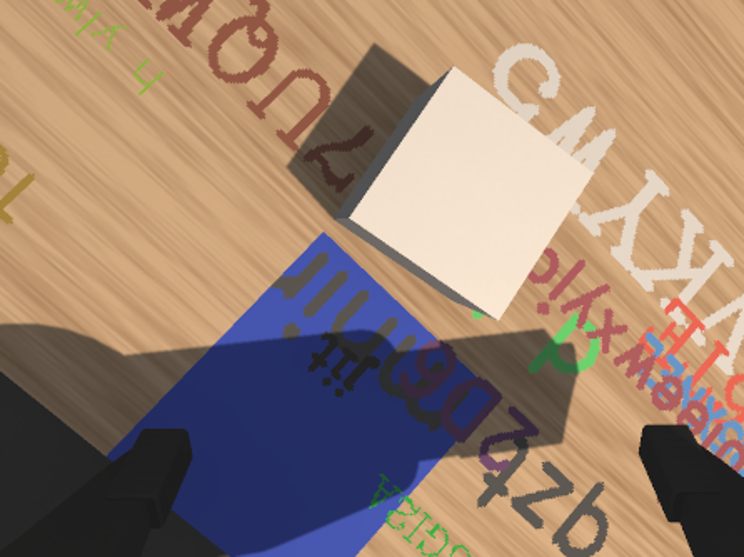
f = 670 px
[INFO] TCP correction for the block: right 0 in, then up 2 in
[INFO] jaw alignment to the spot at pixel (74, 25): left 3 in, then up 3 in
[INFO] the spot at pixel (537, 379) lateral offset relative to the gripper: right 1 in
